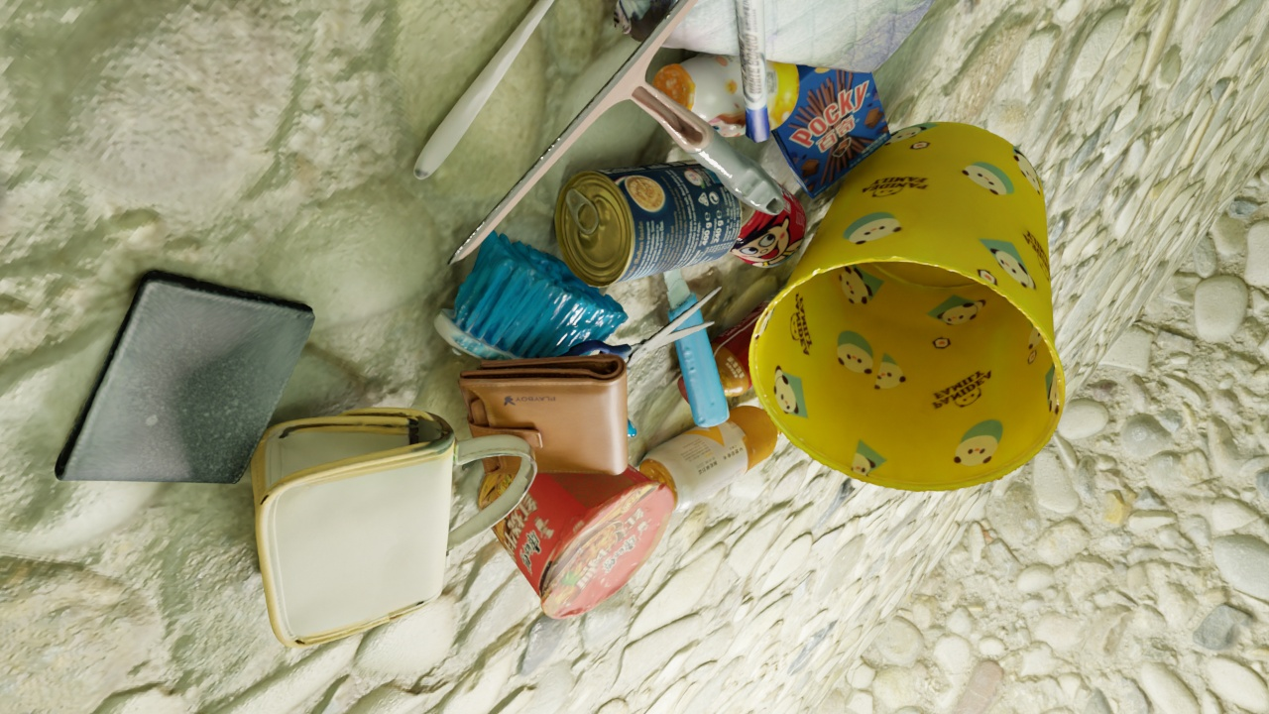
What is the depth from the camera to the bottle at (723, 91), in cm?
60.9
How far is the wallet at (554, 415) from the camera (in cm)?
61.8
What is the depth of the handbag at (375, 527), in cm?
59.6
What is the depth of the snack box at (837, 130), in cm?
72.7
